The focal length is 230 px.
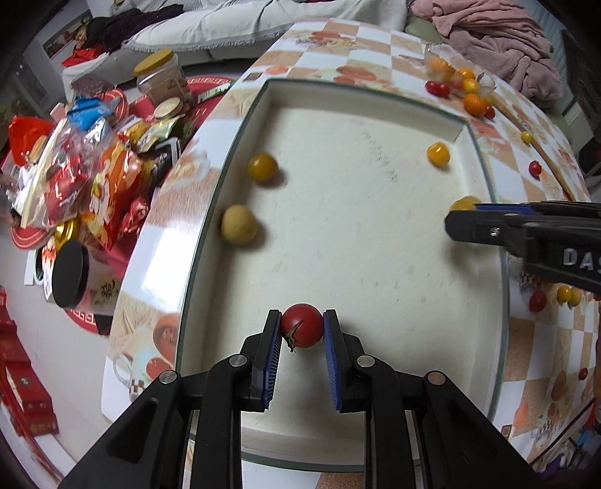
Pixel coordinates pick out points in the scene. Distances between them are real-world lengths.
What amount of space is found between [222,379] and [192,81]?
0.812 meters

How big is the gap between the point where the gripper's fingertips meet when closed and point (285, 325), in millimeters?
20

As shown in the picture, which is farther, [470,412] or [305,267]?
[305,267]

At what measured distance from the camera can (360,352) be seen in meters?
0.087

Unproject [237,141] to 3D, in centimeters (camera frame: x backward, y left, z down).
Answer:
(-14.9, 4.8, -8.4)

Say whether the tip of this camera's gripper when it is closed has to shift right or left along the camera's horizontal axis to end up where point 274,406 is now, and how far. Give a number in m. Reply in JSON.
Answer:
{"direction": "left", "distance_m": 0.018}

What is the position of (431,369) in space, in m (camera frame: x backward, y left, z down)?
(-0.133, -0.092, 0.080)

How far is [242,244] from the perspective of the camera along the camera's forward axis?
0.158 meters

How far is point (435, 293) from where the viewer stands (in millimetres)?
148

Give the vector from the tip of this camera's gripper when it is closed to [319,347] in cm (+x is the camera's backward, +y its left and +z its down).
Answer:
(-0.8, -1.1, 2.3)

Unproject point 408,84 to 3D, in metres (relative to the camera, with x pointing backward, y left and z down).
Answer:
(-0.226, -0.143, -0.233)

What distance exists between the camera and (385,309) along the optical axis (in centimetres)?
14.5

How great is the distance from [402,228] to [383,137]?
0.312 feet

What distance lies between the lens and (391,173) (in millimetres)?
176

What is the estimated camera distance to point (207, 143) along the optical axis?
0.192 metres

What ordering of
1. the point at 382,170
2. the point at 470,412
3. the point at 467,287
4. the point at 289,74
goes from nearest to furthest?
the point at 470,412
the point at 467,287
the point at 382,170
the point at 289,74

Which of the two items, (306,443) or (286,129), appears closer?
(306,443)

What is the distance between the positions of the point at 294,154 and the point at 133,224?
1.007 ft

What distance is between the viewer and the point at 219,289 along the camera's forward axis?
149 millimetres

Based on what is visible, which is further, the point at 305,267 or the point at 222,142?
the point at 222,142

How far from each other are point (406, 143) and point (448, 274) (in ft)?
0.420

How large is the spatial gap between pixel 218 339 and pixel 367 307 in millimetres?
102

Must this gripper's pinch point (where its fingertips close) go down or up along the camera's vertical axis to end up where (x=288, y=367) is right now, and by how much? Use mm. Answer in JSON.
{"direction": "down", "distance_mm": 35}

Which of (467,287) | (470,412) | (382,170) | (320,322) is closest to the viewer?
(470,412)

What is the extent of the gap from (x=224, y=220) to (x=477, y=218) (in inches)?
5.94

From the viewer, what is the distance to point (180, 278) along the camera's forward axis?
156 mm

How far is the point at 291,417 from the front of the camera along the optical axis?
12.6 centimetres
